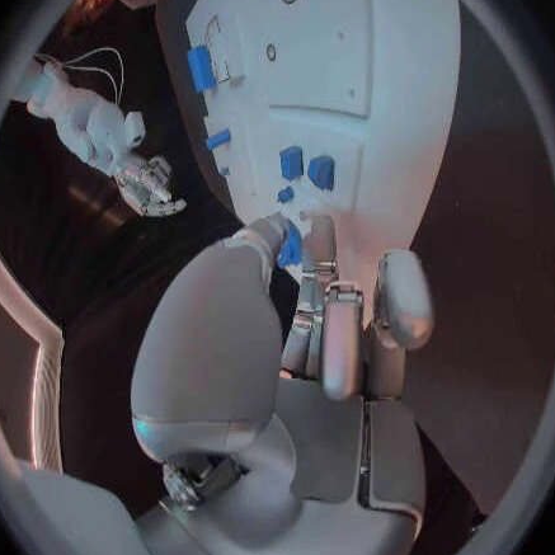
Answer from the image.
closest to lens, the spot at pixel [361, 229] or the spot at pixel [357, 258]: The spot at pixel [361, 229].
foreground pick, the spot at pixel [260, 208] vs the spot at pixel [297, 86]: The spot at pixel [297, 86].
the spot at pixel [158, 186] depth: 25 cm.
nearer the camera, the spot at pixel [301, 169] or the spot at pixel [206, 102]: The spot at pixel [301, 169].
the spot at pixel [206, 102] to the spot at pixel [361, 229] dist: 31 cm.
